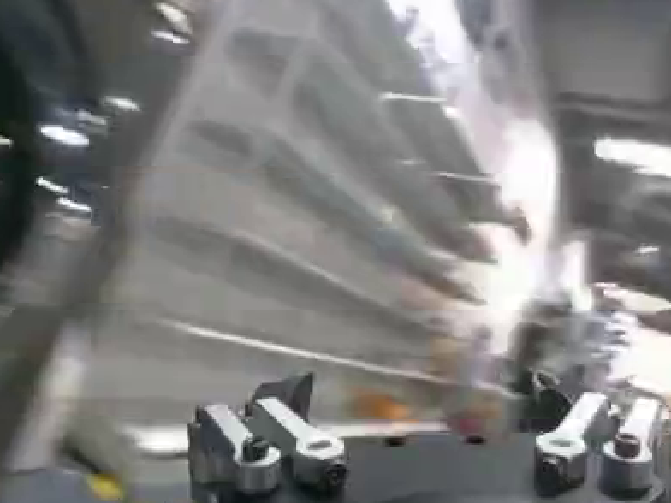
Prompt: From the camera's point of view, is the point at (451, 24) more than 2 m away? (Y/N)
Response: Y.

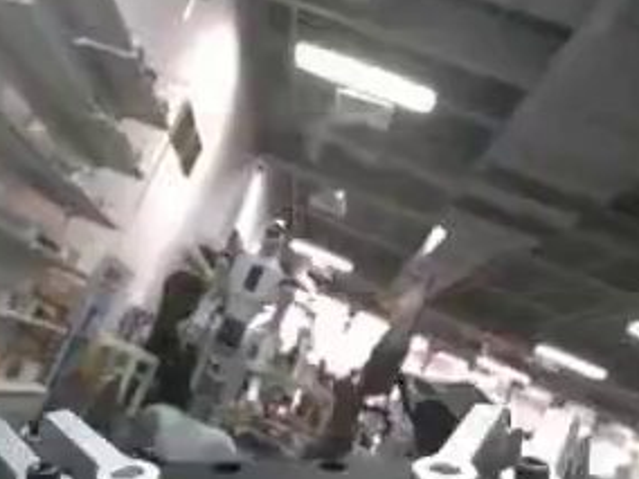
Prompt: From the camera's point of view, is the point at (178, 41) more than 12 m away? (Y/N)
Response: N.

